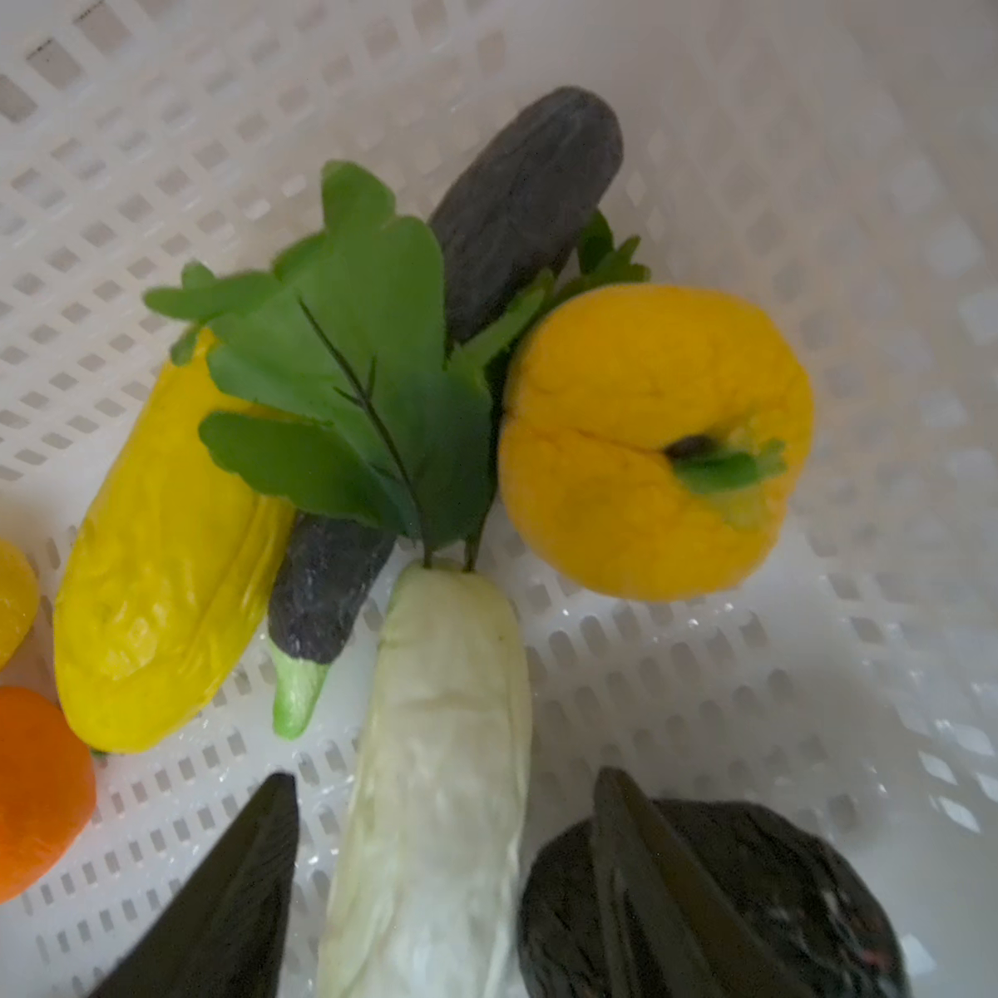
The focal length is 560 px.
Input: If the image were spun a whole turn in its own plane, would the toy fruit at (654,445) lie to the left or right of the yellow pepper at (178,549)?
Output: right
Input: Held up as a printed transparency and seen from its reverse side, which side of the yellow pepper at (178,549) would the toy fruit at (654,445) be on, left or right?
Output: left
